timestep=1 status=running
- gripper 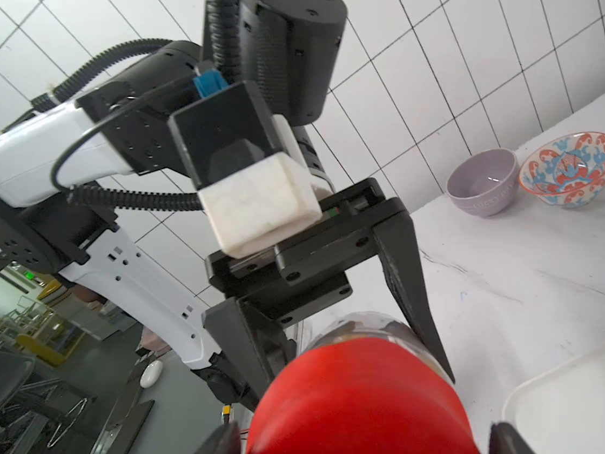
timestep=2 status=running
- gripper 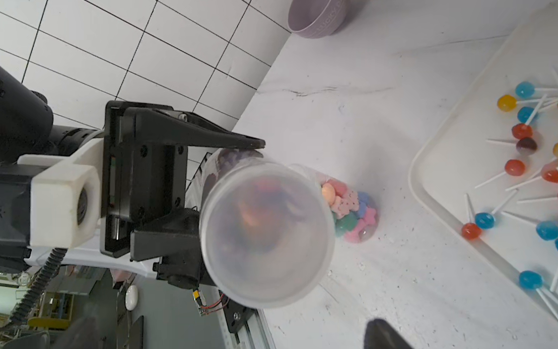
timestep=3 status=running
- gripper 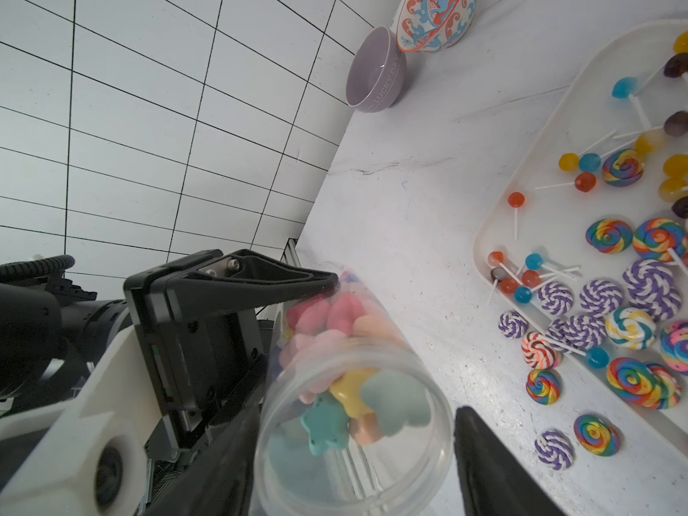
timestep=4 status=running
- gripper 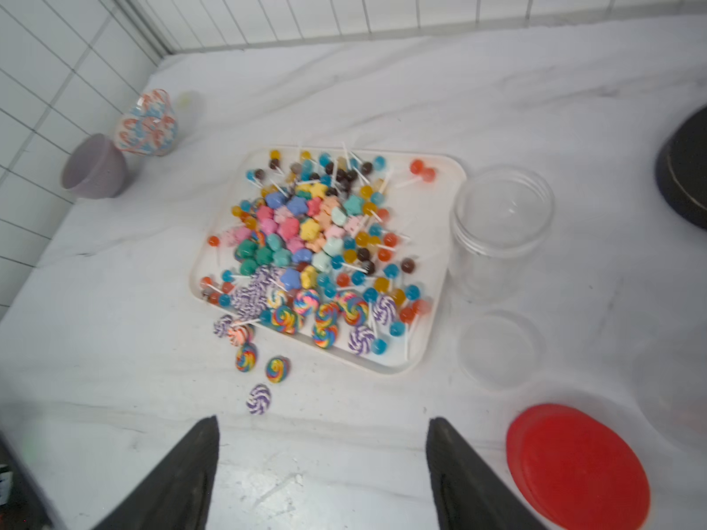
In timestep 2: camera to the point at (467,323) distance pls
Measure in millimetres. 340 millimeters
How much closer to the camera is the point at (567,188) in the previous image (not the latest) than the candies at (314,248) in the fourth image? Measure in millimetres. 86 millimeters
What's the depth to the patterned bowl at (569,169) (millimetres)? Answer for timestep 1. 474 millimeters
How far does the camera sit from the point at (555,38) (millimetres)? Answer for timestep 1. 564 millimeters
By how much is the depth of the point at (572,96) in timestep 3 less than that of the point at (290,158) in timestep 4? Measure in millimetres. 155 millimeters
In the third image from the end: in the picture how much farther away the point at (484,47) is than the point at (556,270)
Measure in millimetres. 89 millimeters
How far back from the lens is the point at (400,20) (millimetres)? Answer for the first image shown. 580 millimeters
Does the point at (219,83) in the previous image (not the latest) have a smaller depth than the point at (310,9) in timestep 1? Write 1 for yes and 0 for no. 0
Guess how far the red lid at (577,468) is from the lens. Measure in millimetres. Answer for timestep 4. 203 millimeters
